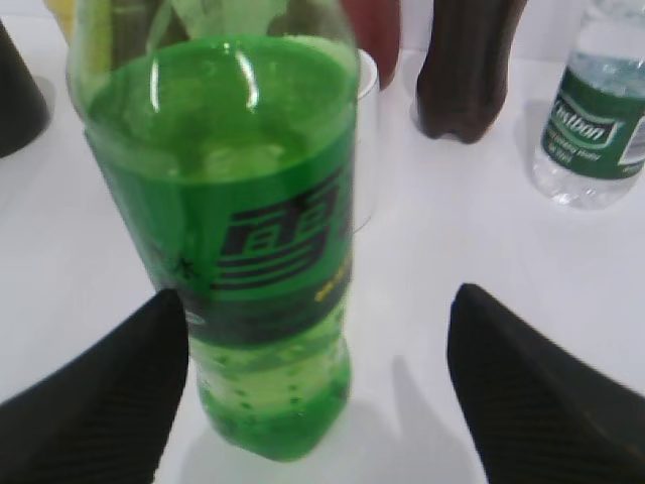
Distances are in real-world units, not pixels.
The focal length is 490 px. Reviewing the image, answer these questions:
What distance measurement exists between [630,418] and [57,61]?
1.308 ft

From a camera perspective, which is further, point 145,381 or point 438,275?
point 438,275

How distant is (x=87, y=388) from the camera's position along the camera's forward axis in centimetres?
7.8

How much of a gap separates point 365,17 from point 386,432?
0.784 feet

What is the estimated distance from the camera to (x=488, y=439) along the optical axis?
10.0 cm

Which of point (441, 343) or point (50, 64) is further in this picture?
point (50, 64)

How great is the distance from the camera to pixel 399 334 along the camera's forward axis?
0.658 ft

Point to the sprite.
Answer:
(242, 232)

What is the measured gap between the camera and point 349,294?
0.21 m

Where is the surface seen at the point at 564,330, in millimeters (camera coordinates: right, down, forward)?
(97, 43, 201)

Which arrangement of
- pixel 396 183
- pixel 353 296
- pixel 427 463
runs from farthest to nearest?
pixel 396 183 → pixel 353 296 → pixel 427 463

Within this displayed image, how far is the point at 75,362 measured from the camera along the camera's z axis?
0.09 meters

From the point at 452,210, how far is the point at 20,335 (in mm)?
200

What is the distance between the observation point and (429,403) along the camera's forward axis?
0.18 meters

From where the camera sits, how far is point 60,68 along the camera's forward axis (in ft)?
1.15

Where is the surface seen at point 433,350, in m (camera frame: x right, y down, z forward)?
(0.043, 0.050, 0.196)

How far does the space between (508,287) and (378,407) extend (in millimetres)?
80

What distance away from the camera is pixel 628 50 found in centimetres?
20.7
